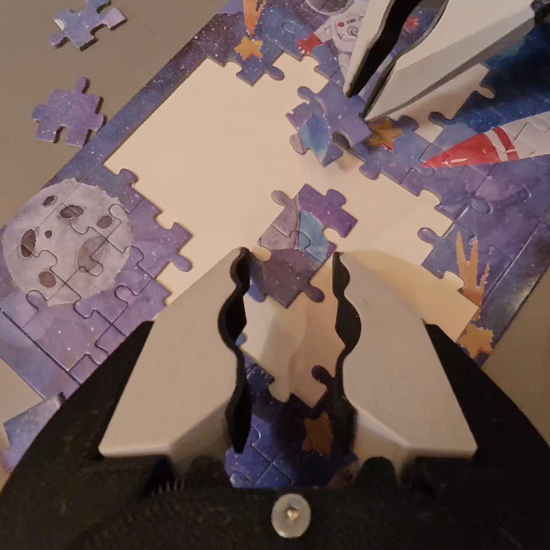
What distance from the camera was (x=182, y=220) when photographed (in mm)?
168

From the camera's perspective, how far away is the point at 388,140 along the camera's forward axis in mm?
166

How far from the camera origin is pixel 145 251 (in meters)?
0.164

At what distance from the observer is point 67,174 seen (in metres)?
0.179

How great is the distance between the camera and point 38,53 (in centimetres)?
20.0

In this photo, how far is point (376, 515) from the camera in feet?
0.156

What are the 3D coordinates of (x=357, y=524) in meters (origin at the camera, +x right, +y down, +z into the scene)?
(0.012, 0.037, 0.047)

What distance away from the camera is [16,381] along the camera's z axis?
0.155 meters

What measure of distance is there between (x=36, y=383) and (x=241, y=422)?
4.97 inches

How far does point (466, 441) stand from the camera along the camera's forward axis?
0.061 meters

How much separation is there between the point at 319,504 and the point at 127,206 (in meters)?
0.160

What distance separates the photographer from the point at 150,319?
15.6 centimetres

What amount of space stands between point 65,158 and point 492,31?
195 mm

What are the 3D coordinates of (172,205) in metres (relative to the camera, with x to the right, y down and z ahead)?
(-0.050, -0.034, 0.170)

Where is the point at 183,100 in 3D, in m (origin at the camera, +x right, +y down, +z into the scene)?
(-0.047, -0.092, 0.184)
